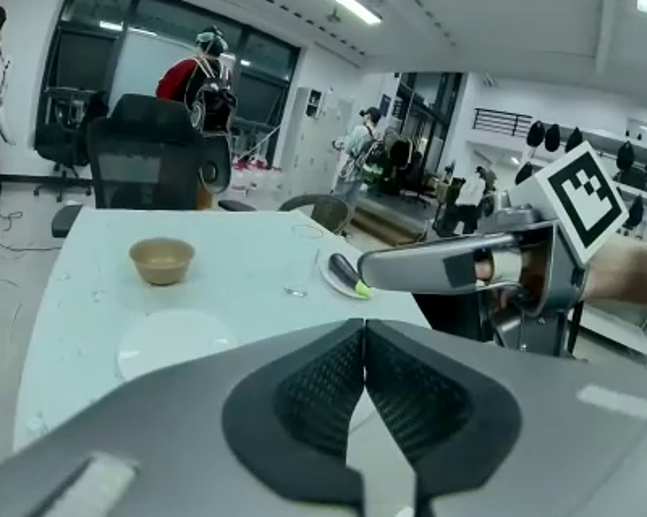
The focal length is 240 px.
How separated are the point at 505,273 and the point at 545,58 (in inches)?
137.81

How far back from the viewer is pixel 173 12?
1.981 metres

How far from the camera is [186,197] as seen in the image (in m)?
1.038

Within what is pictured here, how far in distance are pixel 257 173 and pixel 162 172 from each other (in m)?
2.576

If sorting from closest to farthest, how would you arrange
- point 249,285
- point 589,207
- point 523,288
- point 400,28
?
point 589,207, point 523,288, point 249,285, point 400,28

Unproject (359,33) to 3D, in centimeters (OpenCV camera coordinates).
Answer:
(43.0, -330.1, 261.0)

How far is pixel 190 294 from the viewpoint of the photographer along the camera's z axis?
41.4cm

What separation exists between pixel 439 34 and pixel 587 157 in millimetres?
3381

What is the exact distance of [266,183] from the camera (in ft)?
11.560

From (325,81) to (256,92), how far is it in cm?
117.8

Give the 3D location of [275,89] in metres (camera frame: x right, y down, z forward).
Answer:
(-0.867, -2.671, 3.348)

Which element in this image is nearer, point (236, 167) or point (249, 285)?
point (249, 285)

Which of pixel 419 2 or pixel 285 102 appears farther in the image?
pixel 285 102

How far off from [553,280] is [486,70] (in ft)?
12.095

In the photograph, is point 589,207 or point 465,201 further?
point 465,201

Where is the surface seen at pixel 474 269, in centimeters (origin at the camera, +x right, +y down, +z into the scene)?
(9.2, 1.0, 13.4)

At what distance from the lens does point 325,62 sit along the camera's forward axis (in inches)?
125.74

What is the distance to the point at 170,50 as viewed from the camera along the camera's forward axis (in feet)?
7.466

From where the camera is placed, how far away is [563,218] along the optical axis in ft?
0.330

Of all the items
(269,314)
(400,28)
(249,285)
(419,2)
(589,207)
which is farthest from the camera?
(400,28)

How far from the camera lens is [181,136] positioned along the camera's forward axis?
919 millimetres

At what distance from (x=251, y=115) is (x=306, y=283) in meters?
3.789

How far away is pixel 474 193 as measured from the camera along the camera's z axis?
6.644 feet
